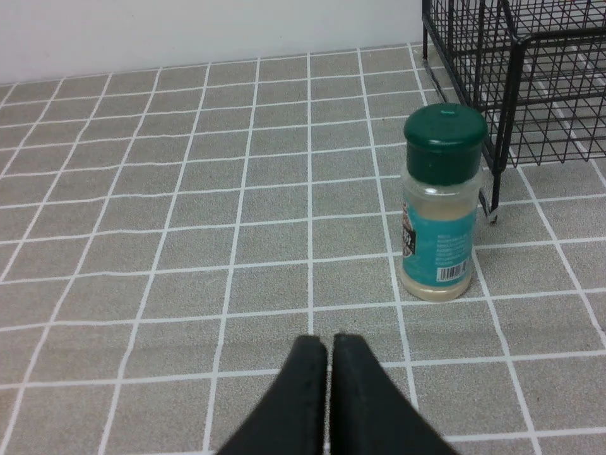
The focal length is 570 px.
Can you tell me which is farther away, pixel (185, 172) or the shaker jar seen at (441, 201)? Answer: Pixel (185, 172).
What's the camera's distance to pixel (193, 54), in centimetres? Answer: ~57.0 centimetres.
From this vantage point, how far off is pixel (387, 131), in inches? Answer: ~17.6 inches.
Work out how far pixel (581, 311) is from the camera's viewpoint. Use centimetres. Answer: ~29.5 centimetres.
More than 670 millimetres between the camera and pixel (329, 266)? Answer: No.
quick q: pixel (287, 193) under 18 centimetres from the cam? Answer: No.
